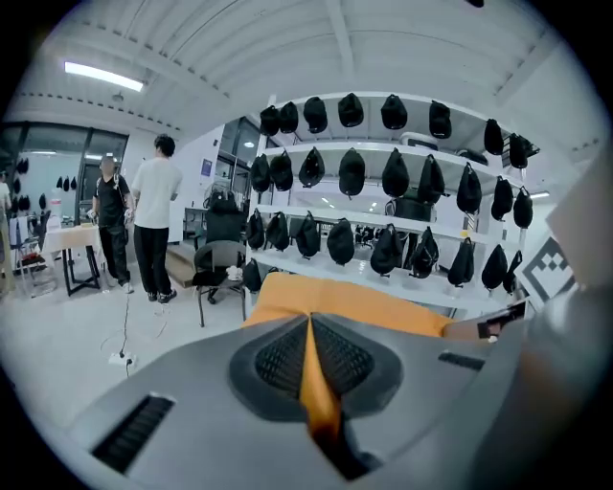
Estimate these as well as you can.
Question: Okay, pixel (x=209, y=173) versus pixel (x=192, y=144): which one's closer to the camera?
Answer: Pixel (x=192, y=144)

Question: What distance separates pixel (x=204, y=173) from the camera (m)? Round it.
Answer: 3.2 m

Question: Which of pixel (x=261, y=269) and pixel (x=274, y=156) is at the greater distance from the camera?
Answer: Pixel (x=261, y=269)

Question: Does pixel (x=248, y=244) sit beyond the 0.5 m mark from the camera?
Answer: Yes

